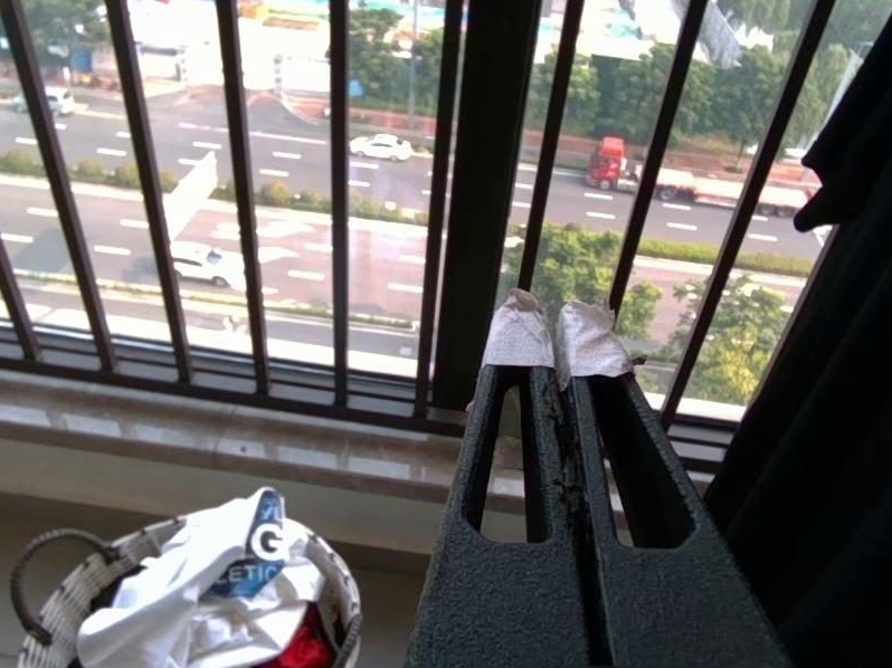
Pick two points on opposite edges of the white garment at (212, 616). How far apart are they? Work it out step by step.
True size ≈ 17.4 cm
Edges: (154, 558), (259, 663)
Apparent size = √((259 − 154)² + (663 − 558)²) = 148 px
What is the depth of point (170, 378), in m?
1.173
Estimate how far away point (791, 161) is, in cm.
90.4
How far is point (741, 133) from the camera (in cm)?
88.9
